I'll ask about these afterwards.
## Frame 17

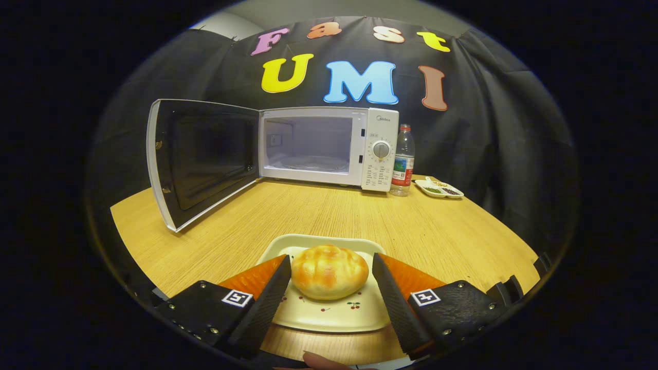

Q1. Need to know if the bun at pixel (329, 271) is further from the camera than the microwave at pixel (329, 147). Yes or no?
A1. No.

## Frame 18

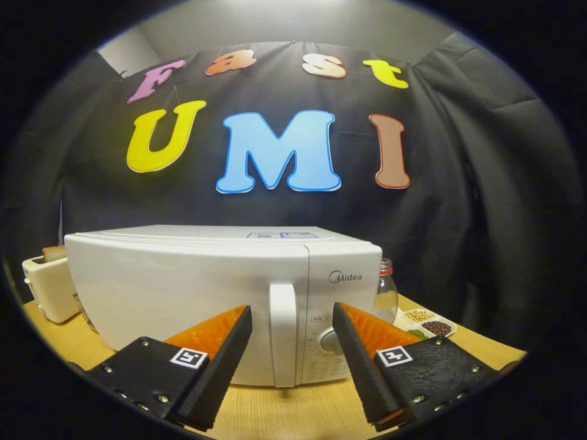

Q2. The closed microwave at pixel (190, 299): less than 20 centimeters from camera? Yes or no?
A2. Yes.

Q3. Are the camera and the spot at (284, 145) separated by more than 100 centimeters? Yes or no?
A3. No.

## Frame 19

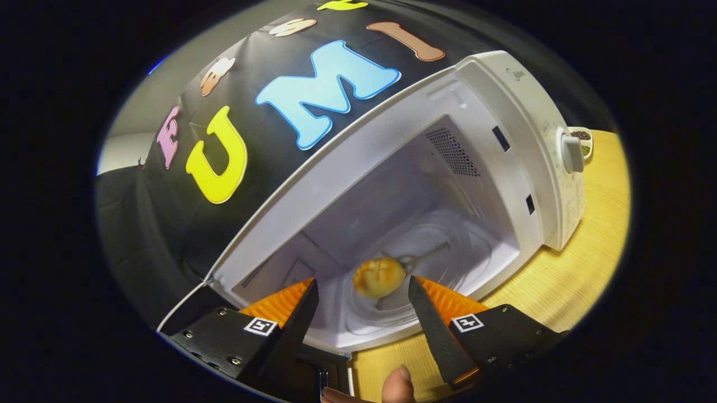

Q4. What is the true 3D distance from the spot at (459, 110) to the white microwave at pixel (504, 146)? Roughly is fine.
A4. 5 centimeters.

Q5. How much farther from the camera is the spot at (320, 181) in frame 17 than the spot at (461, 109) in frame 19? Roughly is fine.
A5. 38 centimeters.

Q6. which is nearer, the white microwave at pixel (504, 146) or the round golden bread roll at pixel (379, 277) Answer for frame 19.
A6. The white microwave.

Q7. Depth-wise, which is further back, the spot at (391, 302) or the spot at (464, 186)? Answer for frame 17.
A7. The spot at (464, 186).

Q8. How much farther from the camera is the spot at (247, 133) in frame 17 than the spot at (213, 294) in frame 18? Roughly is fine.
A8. 25 centimeters.

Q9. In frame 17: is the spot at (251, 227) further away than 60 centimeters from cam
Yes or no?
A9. No.

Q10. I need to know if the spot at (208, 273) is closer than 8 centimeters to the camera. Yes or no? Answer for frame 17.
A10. No.

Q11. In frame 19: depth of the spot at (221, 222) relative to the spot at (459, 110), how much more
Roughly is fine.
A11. 39 centimeters.

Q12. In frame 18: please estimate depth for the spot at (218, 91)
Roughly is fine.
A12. 53 centimeters.

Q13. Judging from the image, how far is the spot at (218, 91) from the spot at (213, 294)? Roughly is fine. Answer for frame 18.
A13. 74 centimeters.

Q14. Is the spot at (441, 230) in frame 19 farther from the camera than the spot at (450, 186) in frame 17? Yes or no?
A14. No.

